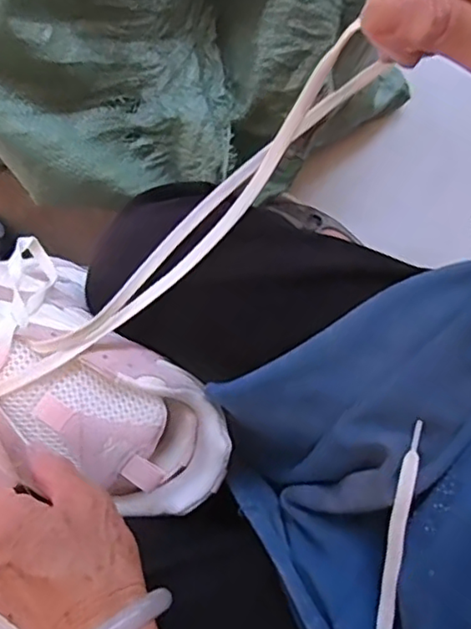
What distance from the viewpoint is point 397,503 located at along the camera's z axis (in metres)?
0.361

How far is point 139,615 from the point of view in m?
0.267

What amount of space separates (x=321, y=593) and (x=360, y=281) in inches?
7.28

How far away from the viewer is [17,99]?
46.7 centimetres

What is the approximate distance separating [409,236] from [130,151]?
19.56 inches

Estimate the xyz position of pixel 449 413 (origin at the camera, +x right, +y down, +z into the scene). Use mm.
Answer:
(121, 56, 365)

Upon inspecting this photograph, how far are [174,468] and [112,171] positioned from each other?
26.8cm

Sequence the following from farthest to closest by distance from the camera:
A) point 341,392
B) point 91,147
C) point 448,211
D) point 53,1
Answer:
point 448,211, point 91,147, point 53,1, point 341,392

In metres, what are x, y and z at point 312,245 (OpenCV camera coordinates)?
(0.050, -0.046, 0.416)

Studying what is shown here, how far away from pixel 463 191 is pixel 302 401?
59.2 cm

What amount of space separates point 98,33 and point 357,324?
0.349 m

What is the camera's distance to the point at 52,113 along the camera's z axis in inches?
19.84

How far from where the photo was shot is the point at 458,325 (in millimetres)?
364

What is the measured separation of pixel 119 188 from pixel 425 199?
51.4 centimetres

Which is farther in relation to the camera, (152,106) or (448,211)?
(448,211)

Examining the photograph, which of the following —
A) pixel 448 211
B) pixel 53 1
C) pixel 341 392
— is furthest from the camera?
pixel 448 211

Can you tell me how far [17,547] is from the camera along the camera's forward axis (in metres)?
0.263

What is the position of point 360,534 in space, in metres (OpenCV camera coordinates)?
(0.073, 0.130, 0.378)

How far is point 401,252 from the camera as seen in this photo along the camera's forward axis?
0.931 meters

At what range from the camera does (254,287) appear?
1.253 feet

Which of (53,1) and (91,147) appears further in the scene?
(91,147)

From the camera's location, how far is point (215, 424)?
0.399 meters

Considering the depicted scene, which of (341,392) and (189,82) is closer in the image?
(341,392)
